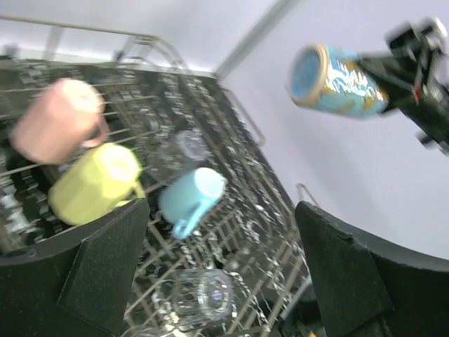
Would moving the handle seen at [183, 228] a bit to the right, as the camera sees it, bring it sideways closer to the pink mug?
No.
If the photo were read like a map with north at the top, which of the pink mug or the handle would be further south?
The handle.
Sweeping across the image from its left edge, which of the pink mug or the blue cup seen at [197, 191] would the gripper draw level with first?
The pink mug.
